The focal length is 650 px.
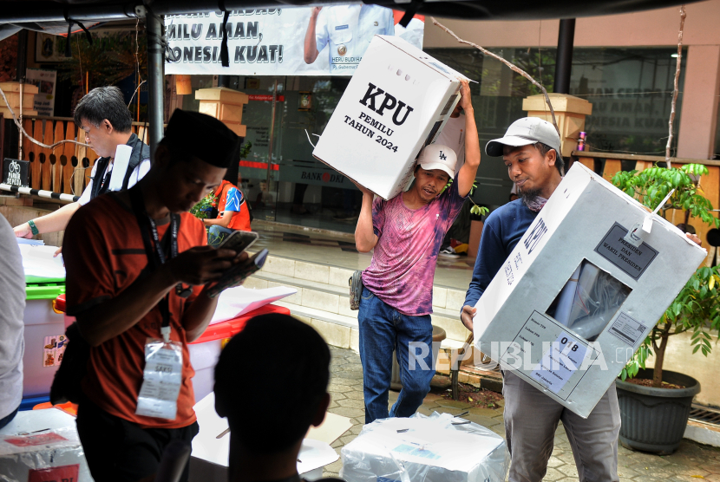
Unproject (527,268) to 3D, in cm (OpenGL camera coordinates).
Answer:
(60, -10, -236)

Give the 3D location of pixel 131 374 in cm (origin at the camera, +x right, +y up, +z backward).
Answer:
(-64, -37, -182)

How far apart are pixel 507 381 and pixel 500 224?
70 cm

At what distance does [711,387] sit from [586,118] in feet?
15.3

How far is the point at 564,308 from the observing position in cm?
237

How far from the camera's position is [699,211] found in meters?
4.32

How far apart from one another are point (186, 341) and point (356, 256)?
6795 millimetres

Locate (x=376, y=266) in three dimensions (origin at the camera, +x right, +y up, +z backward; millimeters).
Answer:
(94, -141, -3619)

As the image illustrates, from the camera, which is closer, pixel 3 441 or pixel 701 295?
pixel 3 441

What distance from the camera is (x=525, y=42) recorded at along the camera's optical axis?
879 cm

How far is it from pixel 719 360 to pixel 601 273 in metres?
3.56

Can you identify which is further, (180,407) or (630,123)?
(630,123)

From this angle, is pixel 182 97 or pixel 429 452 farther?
pixel 182 97

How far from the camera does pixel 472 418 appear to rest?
16.4 ft

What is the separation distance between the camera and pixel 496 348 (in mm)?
2473

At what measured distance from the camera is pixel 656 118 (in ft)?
27.7

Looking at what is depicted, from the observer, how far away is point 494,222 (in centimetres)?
302

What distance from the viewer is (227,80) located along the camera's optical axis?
9523 mm

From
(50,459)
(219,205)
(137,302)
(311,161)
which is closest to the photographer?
(137,302)

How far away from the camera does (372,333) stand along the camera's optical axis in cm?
355

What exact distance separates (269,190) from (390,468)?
374 inches

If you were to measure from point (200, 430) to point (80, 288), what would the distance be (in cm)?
112

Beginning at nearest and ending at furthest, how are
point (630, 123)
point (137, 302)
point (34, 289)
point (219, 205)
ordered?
point (137, 302) < point (34, 289) < point (219, 205) < point (630, 123)
